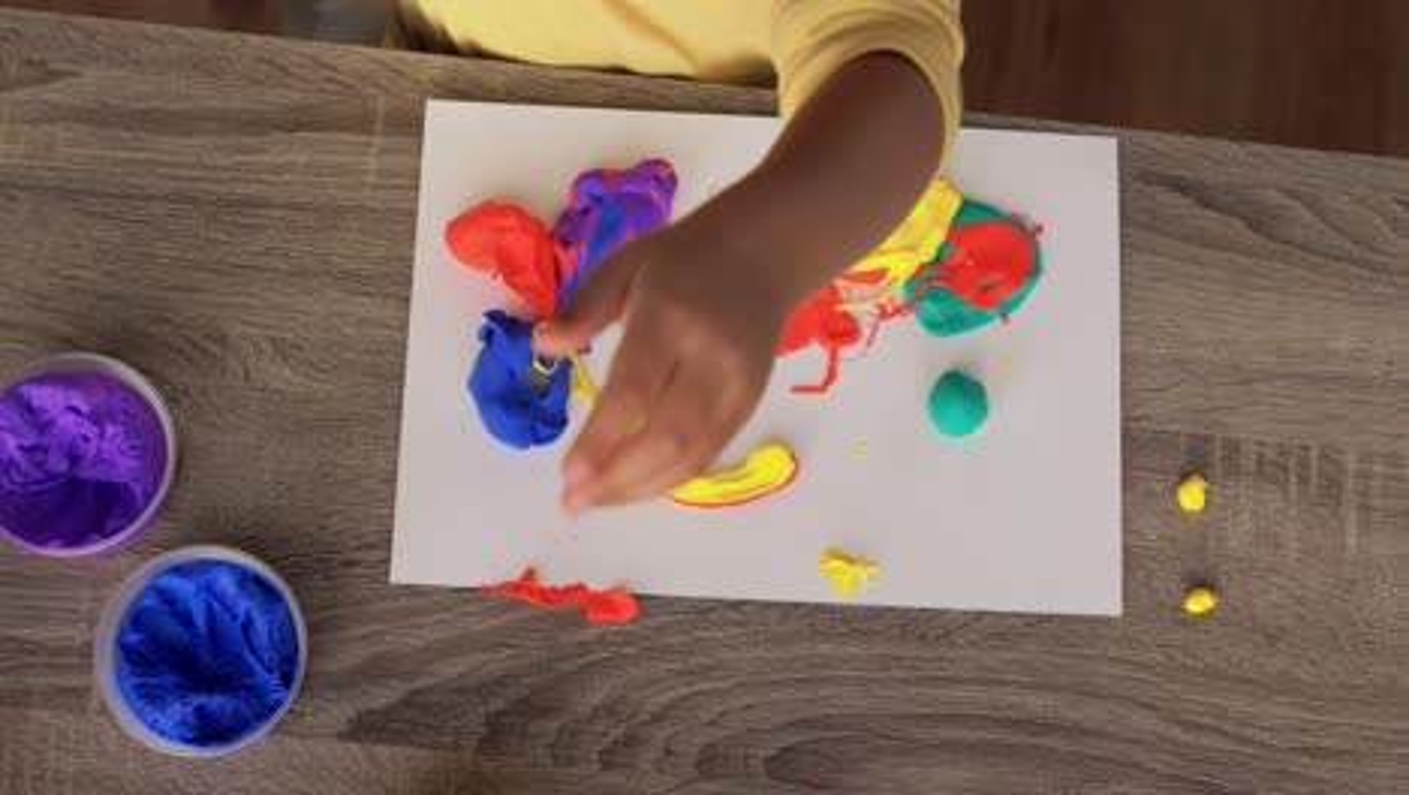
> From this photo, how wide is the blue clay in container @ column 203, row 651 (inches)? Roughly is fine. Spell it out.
Three inches
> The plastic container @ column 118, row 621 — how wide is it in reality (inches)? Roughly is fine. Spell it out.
Three inches
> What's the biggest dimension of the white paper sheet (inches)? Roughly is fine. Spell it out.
Eleven inches
